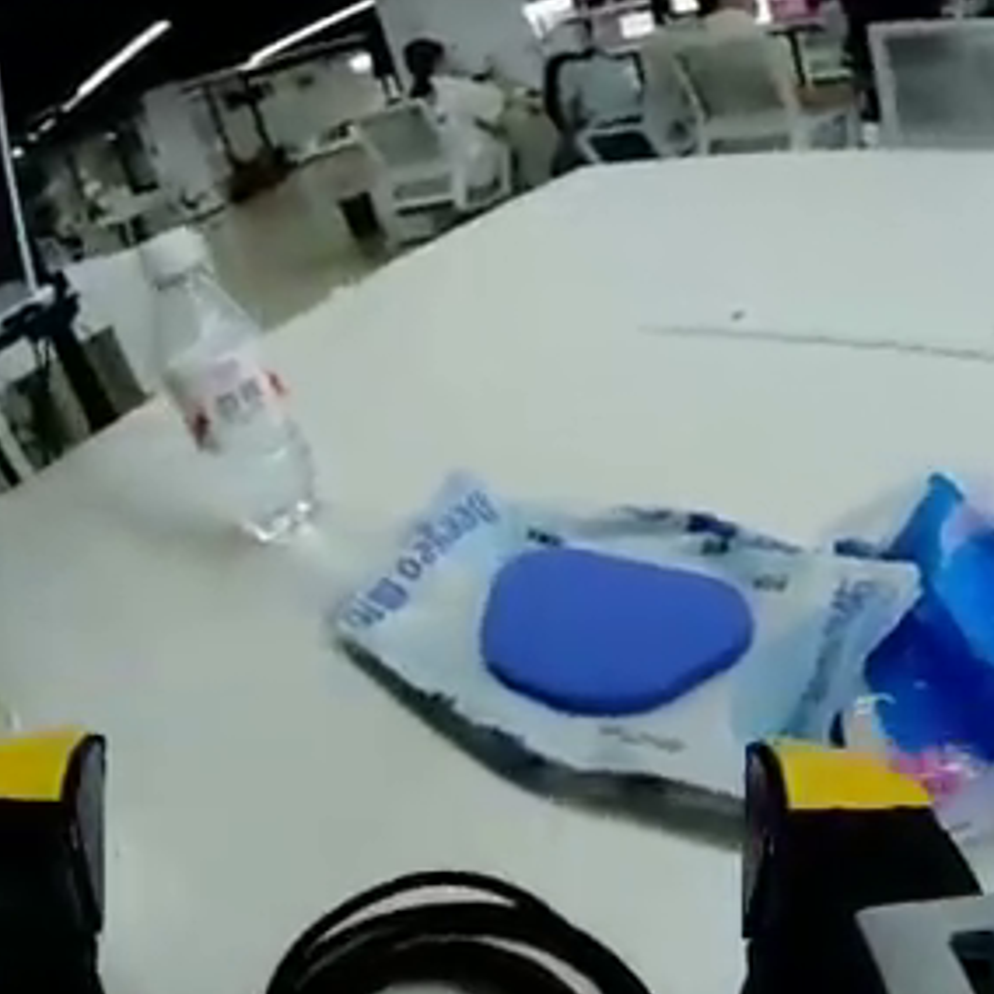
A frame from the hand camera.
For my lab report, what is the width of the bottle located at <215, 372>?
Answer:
From the image, the width of the bottle located at <215, 372> is estimated at 5.1 centimeters.
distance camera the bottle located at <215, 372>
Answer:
The z-distance from the camera to the bottle located at <215, 372> is 37.0 centimeters.
